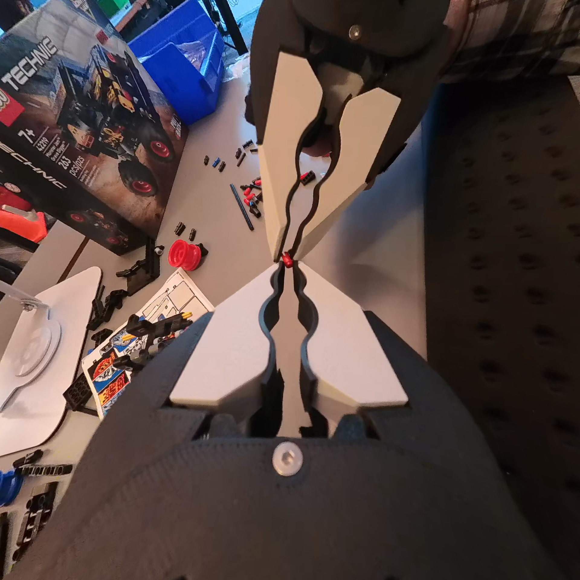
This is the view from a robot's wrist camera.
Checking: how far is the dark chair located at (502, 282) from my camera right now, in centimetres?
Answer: 13.9 cm.
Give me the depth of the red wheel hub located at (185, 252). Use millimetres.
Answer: 256 mm.
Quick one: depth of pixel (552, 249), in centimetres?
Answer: 13.7 cm.
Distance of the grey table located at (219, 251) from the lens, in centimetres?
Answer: 27.4 cm.
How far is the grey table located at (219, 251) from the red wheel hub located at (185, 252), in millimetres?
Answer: 36 mm.
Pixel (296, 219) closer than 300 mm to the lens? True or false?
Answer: True.
